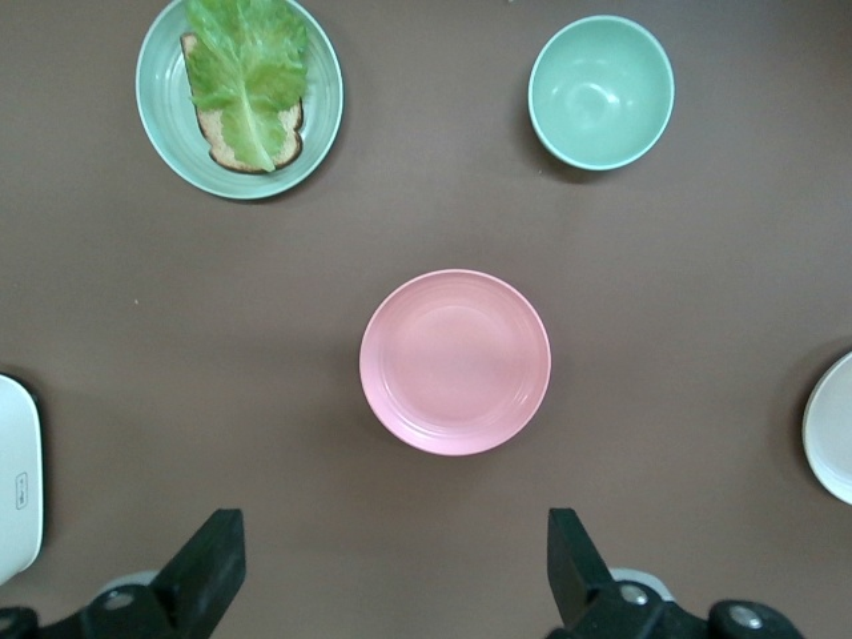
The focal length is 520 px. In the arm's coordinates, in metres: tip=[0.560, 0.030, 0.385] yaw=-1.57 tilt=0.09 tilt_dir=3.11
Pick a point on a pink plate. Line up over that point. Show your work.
Pink plate: pixel (454, 346)
Where the gripper would land: (421, 317)
Gap right in the picture ≈ 0.035 m
Gap up in the picture ≈ -0.032 m
Picture right, in the arm's axes = (cos(yaw), sin(yaw)) = (cos(-1.57), sin(-1.57)) = (0.001, -1.000)
Picture up, in the arm's axes = (-sin(yaw), cos(yaw)) = (1.000, 0.001)
Move = gap right × picture right + gap up × picture up = 0.035 × (0.001, -1.000) + (-0.032) × (1.000, 0.001) = (-0.032, -0.035) m
New position = tip + move = (0.560, 0.030) + (-0.032, -0.035) = (0.528, -0.005) m
Distance to move = √((-0.032)² + (-0.035)²) = 0.047 m
Lined up before moving (within 0.02 m)? 0.047 ≥ 0.02, so no
